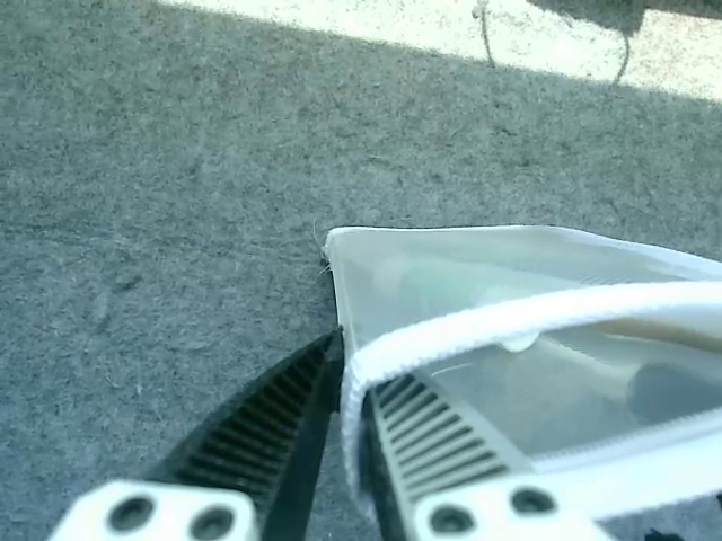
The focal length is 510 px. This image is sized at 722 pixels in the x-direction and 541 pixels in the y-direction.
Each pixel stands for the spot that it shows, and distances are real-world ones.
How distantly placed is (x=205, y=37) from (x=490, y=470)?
308 mm

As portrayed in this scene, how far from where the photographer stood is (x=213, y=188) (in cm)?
29.7

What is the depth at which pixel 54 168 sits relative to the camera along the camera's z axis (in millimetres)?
291

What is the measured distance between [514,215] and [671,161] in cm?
11.0

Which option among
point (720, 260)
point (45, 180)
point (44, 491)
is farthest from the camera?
point (720, 260)

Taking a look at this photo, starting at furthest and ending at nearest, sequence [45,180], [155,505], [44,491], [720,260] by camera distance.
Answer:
[720,260] > [45,180] > [44,491] > [155,505]

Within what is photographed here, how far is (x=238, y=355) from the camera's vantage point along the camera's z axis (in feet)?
0.936

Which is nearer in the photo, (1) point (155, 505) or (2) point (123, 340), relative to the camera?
(1) point (155, 505)

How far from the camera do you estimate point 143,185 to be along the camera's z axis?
29.4cm

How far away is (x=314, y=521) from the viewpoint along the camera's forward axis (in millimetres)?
276

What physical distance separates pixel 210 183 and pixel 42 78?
0.116 m

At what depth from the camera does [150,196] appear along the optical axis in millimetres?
294

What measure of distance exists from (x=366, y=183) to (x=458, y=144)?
6.3 cm

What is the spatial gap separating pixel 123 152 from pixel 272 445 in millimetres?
257

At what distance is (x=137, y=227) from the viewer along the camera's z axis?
29.1cm

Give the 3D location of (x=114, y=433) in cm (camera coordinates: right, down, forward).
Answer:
(-13.2, 8.7, 27.5)

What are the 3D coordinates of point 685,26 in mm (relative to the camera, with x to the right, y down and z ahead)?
(217, -163, 339)

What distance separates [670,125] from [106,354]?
0.368m

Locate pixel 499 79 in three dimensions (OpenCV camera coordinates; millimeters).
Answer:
(87, -121, 322)

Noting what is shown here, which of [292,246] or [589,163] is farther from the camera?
[589,163]

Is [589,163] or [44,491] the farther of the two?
[589,163]

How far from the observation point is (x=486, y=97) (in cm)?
32.0

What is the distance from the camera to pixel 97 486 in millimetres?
270
